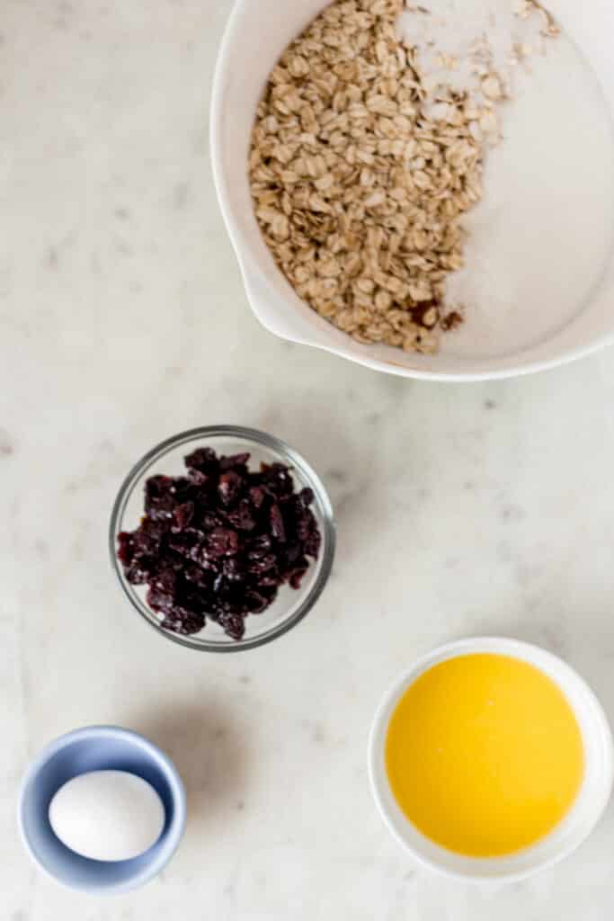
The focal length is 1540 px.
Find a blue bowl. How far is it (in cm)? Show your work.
Position in the image: (85, 761)
Opposite edges: (80, 889), (115, 726)
Apparent size = √((115 - 80)² + (889 - 726)²) = 167 px
Physical size ≈ 7.8 cm
Distance = focal length · physical size / apparent size = 1540 · 7.8 / 167 = 71.9 cm
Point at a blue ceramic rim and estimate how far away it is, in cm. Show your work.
Position in the image: (156, 757)
Opposite edges: (48, 744), (169, 858)
Apparent size = √((169 - 48)² + (858 - 744)²) = 166 px
Physical size ≈ 7.7 cm
Distance = focal length · physical size / apparent size = 1540 · 7.7 / 166 = 71.4 cm
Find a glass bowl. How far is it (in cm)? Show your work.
Position in the image: (175, 466)
Opposite edges: (173, 438), (285, 631)
Apparent size = √((285 - 173)² + (631 - 438)²) = 223 px
Physical size ≈ 10.5 cm
Distance = focal length · physical size / apparent size = 1540 · 10.5 / 223 = 72.5 cm
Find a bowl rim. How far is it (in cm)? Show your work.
Position in the image: (283, 456)
Opposite edges: (175, 435), (281, 635)
Apparent size = √((281 - 175)² + (635 - 435)²) = 226 px
Physical size ≈ 10.6 cm
Distance = focal length · physical size / apparent size = 1540 · 10.6 / 226 = 72.2 cm
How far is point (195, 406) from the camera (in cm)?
75.2
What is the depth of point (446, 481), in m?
0.753
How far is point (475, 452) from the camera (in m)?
0.754
